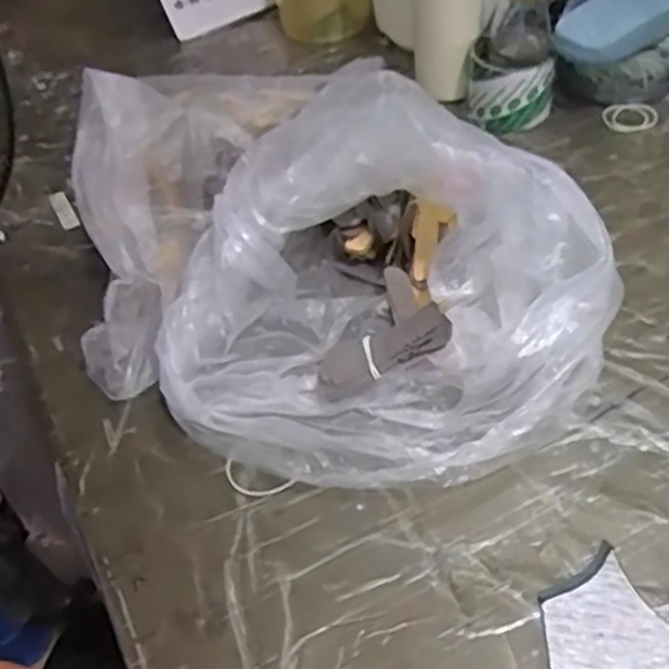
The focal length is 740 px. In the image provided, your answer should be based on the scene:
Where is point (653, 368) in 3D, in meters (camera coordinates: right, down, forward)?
(0.230, 0.026, 0.517)

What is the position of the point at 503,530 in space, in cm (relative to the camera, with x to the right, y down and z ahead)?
(10.6, 12.4, 44.8)

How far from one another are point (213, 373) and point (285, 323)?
0.067m

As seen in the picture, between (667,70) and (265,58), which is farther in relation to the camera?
(265,58)

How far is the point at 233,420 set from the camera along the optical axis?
502 mm

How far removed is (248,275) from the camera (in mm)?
543

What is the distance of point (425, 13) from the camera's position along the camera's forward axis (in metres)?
0.761

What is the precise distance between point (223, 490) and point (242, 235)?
0.174 m

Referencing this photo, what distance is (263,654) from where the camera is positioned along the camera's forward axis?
409 mm

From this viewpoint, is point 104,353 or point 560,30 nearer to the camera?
point 104,353

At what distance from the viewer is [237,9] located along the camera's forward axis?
2.988 ft

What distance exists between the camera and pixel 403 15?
80.4 centimetres

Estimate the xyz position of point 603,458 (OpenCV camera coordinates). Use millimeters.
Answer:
(179, 84, 473)

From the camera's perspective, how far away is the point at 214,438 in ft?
1.649

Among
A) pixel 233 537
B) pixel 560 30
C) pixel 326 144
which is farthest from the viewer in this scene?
pixel 560 30

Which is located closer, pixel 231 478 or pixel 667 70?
pixel 231 478

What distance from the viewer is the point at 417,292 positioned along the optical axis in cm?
56.6

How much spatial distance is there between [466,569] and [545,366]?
142 mm

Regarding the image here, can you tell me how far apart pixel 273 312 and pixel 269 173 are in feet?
0.320

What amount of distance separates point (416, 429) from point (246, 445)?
0.115 metres

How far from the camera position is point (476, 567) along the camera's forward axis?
1.419ft

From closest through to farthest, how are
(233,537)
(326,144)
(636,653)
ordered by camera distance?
(636,653) → (233,537) → (326,144)

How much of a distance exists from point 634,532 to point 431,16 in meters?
0.539
